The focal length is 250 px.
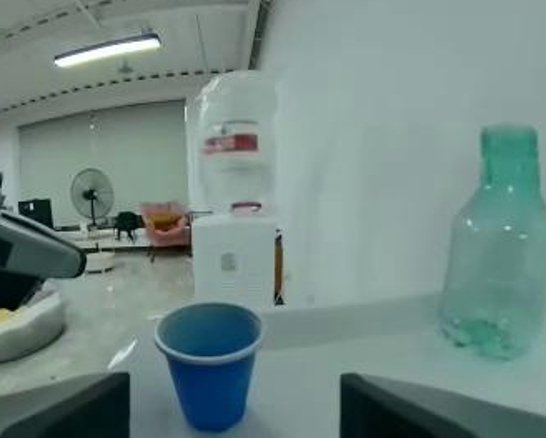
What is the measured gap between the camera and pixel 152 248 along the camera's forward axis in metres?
3.578

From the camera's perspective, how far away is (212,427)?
13.4 centimetres

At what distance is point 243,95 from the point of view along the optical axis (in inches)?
31.62

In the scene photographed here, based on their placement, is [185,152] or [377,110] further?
[185,152]

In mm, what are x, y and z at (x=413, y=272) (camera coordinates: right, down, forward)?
(330, 116, 554)

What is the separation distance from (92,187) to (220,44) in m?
2.796

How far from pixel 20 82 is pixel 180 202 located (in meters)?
3.229

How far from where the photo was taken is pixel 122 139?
143.93 inches

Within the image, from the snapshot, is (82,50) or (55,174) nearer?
(82,50)

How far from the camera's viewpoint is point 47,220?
2985 millimetres

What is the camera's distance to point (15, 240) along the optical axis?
119 millimetres

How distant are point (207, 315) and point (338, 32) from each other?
3.575 feet

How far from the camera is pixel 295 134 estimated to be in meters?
1.545

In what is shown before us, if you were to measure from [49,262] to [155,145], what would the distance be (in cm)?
424.0

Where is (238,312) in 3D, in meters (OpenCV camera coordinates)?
(-0.024, 0.069, 0.177)

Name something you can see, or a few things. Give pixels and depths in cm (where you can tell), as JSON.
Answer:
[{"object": "clear green-tinted plastic jar", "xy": [503, 243]}, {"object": "small blue cup", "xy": [210, 360], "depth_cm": 12.2}]

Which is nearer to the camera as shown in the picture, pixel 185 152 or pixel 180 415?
pixel 180 415

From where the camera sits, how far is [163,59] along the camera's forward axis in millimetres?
3156
